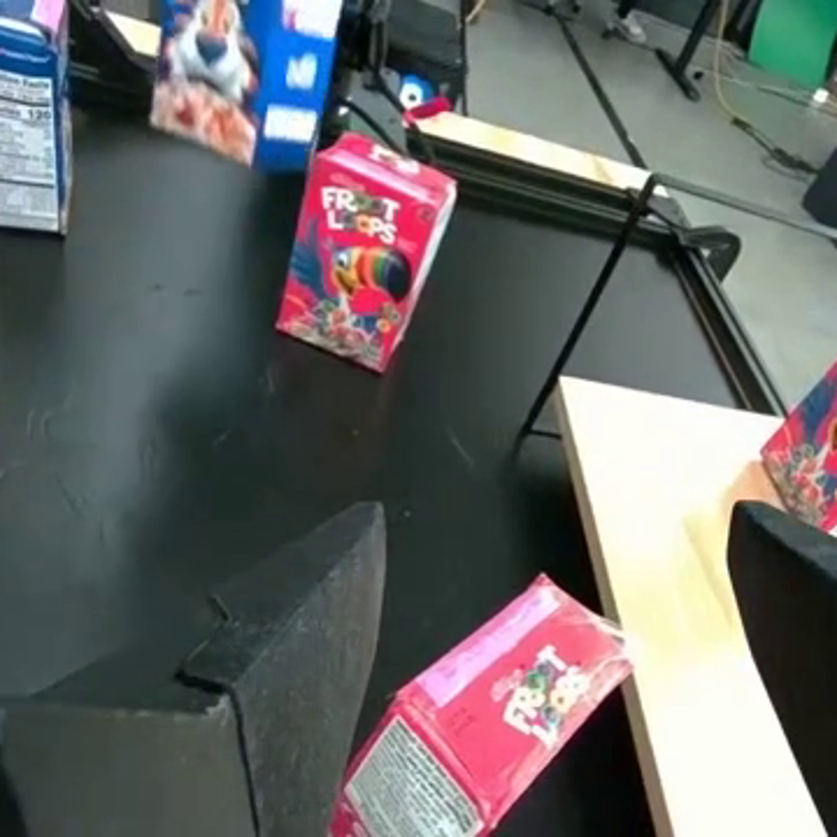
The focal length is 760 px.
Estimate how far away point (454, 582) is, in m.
0.39
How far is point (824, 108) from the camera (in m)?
4.74
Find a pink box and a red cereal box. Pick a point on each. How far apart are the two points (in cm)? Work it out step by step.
Pink box: pixel (377, 198), depth ~ 40.8 cm
Red cereal box: pixel (480, 721), depth ~ 20.4 cm
Offset in the image plane ~ 20.8 cm
Depth offset = 40.8 - 20.4 = 20.4 cm
Straight-line distance = sqrt(offset in the image plane**2 + depth offset**2) = sqrt(20.8**2 + 20.4**2) = 29.1 cm
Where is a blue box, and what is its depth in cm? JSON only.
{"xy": [26, 147], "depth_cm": 41.7}
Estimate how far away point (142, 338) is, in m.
0.43
